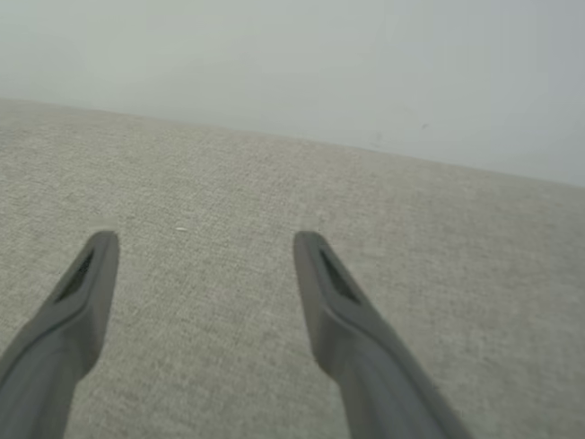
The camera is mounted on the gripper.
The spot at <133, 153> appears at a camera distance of 261 millimetres.
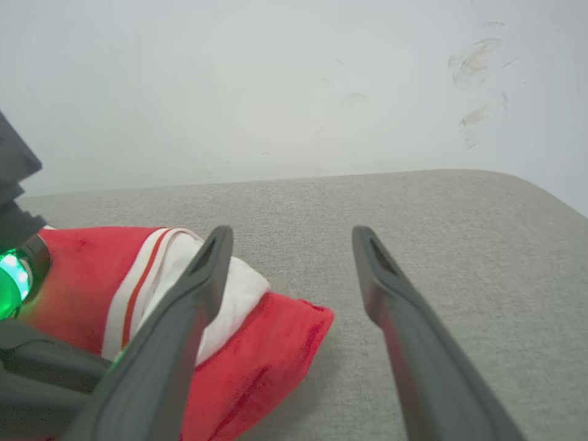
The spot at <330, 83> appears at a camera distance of 484 millimetres.
